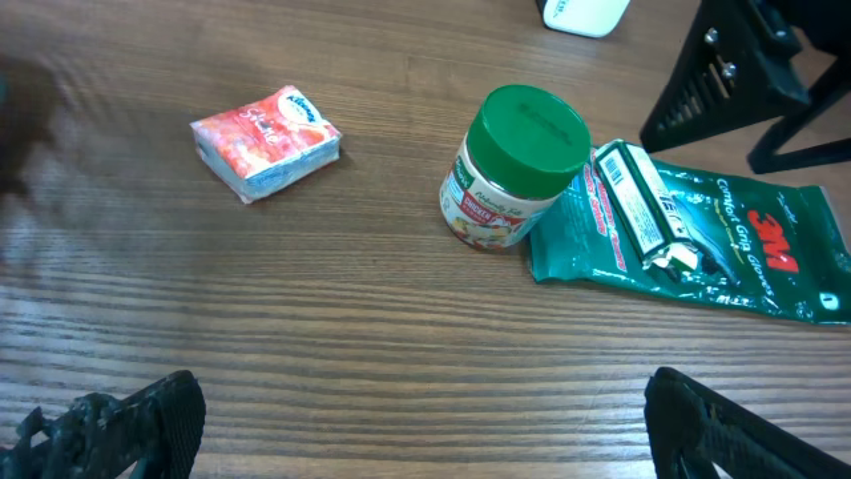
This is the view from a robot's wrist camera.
the ribbed green cap seen at (x=529, y=137) width estimate (inches): 2.4
